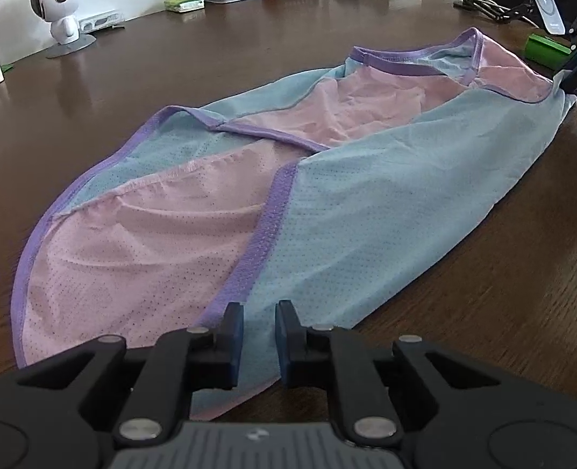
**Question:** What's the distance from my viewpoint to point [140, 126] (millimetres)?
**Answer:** 307 millimetres

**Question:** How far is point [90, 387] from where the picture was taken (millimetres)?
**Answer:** 66 millimetres

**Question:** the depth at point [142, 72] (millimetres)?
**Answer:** 397 millimetres

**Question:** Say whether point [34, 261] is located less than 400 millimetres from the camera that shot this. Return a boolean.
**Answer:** true

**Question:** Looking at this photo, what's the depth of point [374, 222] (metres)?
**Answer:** 0.209 metres

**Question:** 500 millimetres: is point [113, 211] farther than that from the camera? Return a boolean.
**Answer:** false

